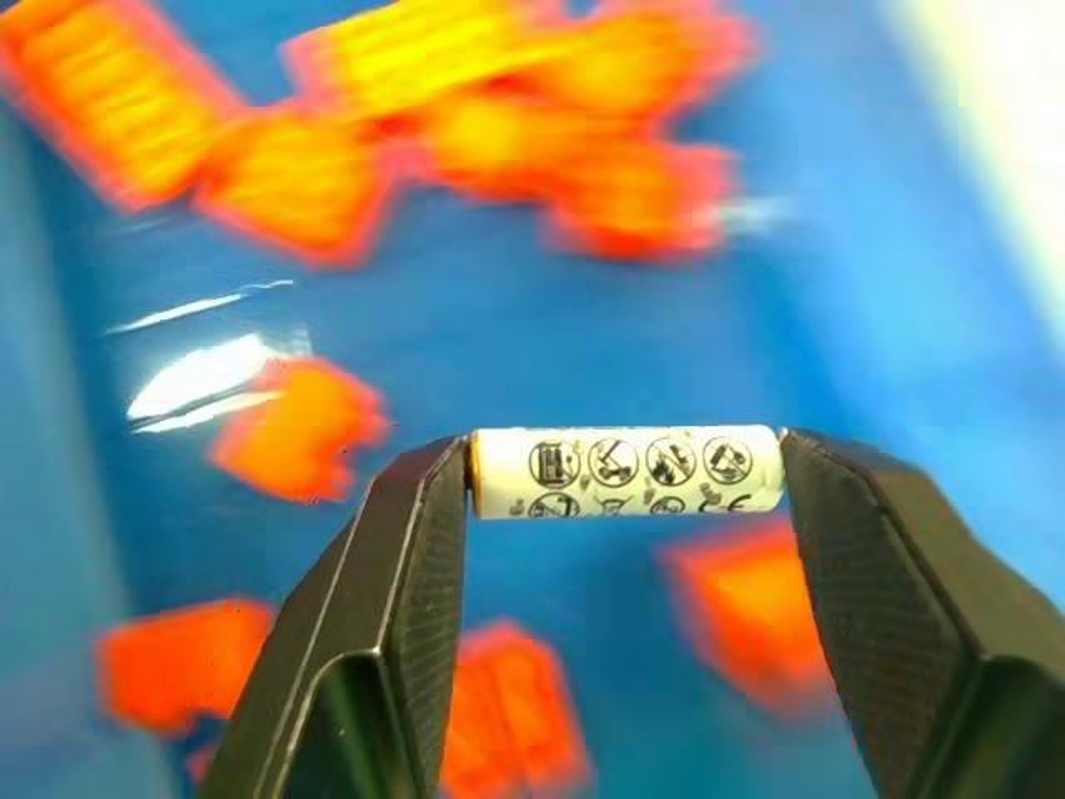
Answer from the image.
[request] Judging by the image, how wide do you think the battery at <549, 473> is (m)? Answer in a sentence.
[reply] To grasp the battery at <549, 473>, the gripper must open about 0.013 m.
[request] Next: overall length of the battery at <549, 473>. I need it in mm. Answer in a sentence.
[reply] Taking its longest dimension, the battery at <549, 473> measures about 47 mm.
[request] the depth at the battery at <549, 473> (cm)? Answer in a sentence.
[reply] In this image, the depth of the battery at <549, 473> is roughly 9.7 cm.
